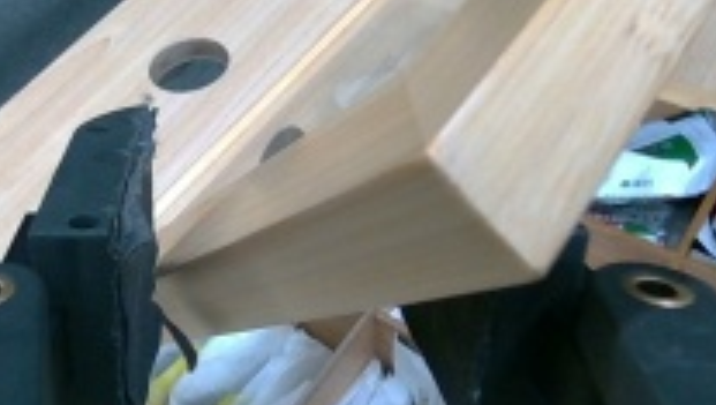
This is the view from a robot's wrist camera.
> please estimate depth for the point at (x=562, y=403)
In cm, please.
roughly 8.7 cm
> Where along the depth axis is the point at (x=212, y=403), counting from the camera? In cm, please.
roughly 26.3 cm
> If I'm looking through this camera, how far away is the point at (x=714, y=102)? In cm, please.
roughly 30.3 cm
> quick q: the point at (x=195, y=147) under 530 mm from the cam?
yes
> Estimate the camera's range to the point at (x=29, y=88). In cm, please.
roughly 44.0 cm
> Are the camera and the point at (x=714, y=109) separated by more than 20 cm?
yes
